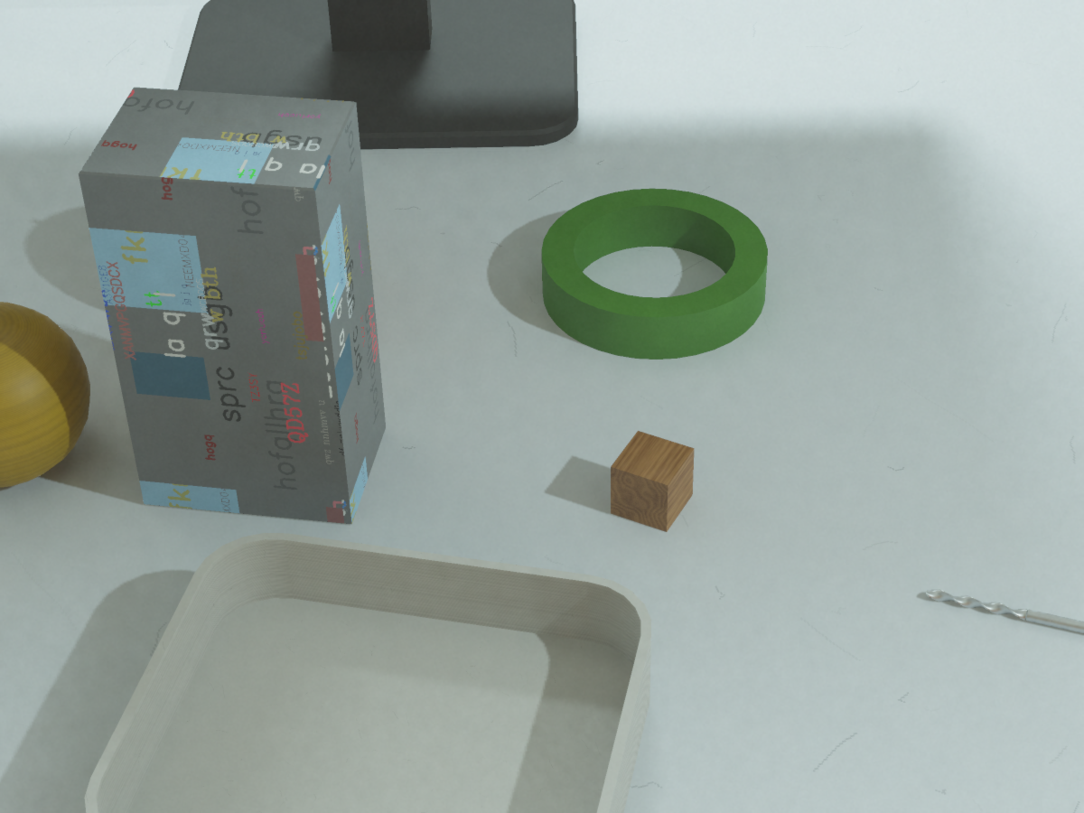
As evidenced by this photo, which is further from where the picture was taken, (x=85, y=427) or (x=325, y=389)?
(x=85, y=427)

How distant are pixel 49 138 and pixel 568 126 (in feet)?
0.919

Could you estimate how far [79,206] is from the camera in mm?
1008

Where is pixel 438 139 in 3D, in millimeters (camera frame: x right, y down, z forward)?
(-55, -141, 1039)

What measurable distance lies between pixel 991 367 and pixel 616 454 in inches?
7.10

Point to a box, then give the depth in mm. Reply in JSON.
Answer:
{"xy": [239, 300], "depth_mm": 750}

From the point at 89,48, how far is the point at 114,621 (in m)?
0.474

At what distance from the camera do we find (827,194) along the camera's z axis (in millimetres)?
1003

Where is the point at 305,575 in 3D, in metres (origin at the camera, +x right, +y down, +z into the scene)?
(-0.092, 0.066, 0.770)

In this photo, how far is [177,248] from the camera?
740 millimetres

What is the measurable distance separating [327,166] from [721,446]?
22.6 cm

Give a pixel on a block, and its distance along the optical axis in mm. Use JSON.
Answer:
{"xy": [651, 481], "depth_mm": 796}

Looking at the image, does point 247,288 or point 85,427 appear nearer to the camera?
point 247,288

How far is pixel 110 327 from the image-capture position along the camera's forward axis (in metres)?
0.770

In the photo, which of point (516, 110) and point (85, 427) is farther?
point (516, 110)

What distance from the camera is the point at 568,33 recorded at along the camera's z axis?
1.119 meters

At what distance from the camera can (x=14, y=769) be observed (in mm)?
718

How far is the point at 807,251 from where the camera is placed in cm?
96.4

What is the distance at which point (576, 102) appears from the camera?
1.062 meters
